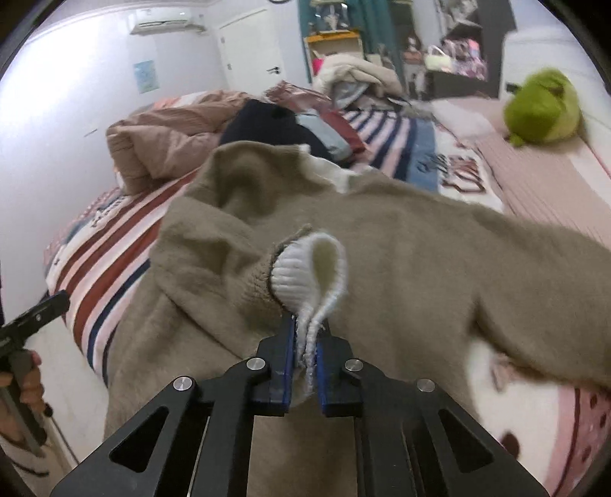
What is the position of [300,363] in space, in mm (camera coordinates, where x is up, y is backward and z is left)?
(-47, -101, 0)

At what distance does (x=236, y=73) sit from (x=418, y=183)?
11.464ft

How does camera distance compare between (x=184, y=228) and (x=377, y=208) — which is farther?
(x=377, y=208)

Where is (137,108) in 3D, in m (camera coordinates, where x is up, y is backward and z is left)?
(1.602, -1.643, 1.717)

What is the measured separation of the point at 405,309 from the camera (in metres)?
0.166

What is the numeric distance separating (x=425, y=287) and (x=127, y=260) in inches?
18.78

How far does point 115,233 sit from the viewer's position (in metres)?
0.469

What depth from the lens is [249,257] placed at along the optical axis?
22.0 cm

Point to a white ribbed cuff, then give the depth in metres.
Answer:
[309,275], 0.120 metres

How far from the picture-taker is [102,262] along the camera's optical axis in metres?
0.379

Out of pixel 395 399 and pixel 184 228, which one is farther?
pixel 184 228

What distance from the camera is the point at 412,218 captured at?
269 millimetres

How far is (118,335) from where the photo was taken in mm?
219

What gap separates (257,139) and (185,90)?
293.4 centimetres

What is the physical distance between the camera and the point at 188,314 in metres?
0.219

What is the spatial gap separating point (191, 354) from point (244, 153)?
29.1cm

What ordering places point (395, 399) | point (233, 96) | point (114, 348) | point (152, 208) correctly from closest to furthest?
point (395, 399)
point (114, 348)
point (152, 208)
point (233, 96)

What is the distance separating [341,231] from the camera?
0.971 feet
